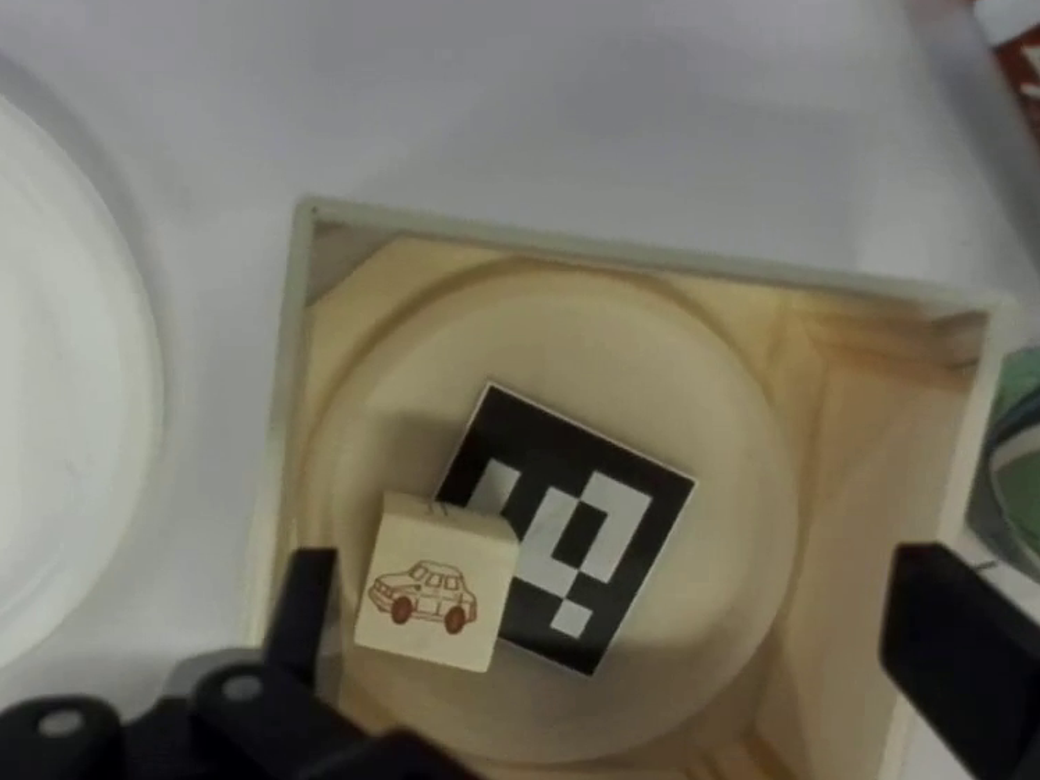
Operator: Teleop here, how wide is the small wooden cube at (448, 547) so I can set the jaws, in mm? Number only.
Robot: 29
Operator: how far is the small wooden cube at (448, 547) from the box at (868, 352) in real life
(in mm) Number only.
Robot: 94
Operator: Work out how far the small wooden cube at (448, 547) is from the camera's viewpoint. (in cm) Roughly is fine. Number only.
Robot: 21
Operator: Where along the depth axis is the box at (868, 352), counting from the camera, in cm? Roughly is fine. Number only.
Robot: 21
